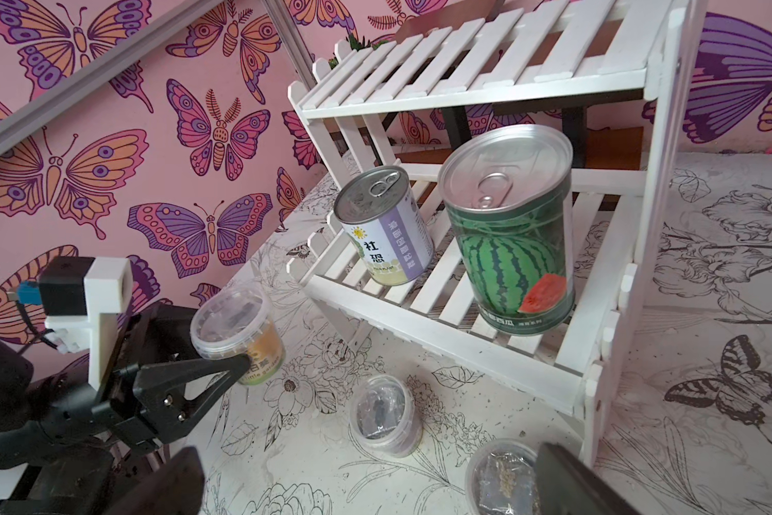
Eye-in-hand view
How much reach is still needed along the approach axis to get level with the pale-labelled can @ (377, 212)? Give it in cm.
about 22.3 cm
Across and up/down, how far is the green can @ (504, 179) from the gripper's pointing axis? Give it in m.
0.076 m right, 0.041 m up
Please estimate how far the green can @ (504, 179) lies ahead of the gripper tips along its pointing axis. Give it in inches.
about 5.5 in
